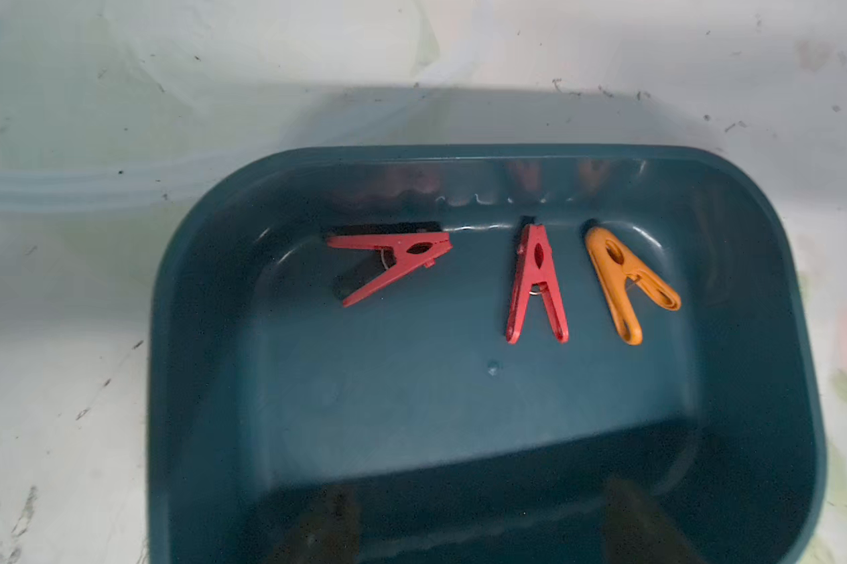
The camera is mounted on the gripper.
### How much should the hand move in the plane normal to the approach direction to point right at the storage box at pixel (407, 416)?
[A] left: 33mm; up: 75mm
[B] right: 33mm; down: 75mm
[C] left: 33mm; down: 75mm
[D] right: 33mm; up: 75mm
[C] left: 33mm; down: 75mm

